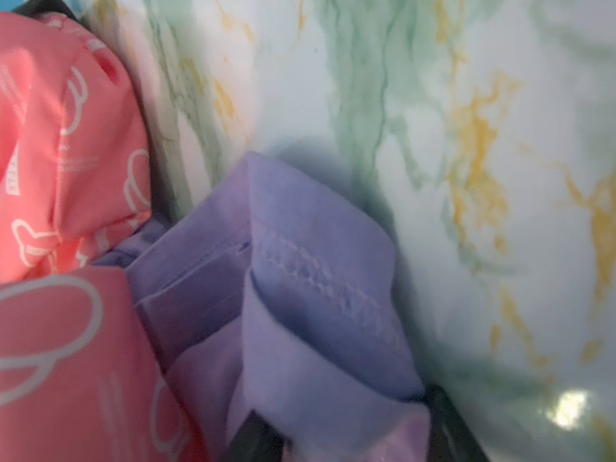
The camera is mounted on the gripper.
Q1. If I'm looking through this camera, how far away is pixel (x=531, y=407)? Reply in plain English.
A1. Pixel (x=531, y=407) appears at a camera distance of 7.6cm.

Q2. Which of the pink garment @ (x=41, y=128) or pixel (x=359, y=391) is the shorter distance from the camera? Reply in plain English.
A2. Comparing how far the pink garment @ (x=41, y=128) and pixel (x=359, y=391) are from the camera, the nearer is pixel (x=359, y=391).

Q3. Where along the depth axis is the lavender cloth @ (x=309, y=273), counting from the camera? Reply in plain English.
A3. From the lens, the lavender cloth @ (x=309, y=273) is about 8.4cm away.

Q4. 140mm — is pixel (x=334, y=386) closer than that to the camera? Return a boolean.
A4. True

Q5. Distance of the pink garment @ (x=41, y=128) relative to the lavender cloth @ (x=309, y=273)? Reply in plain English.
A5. A string stretched from the lavender cloth @ (x=309, y=273) to the pink garment @ (x=41, y=128) would measure 13.2cm.

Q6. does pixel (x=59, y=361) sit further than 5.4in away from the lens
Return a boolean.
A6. False

